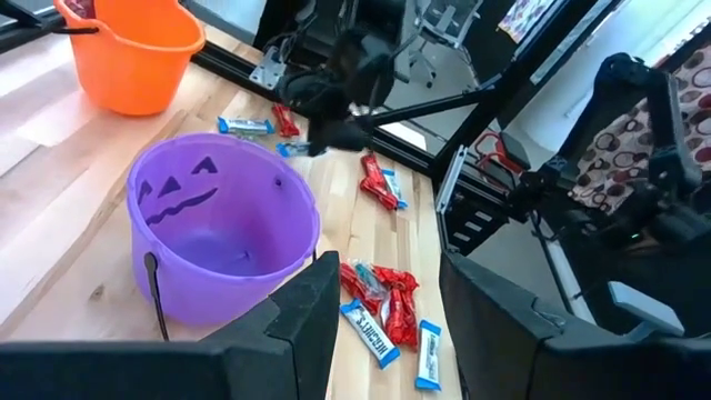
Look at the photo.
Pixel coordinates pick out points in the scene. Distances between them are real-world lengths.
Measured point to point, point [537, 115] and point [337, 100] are 396.0 centimetres apart.
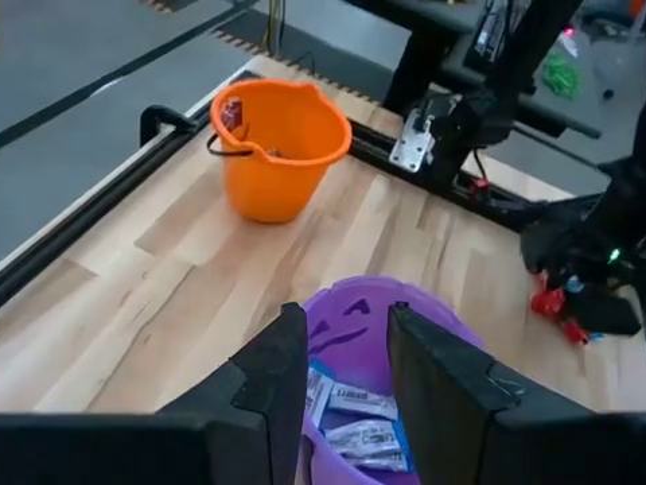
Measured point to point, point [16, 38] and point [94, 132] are 83.8 centimetres apart.
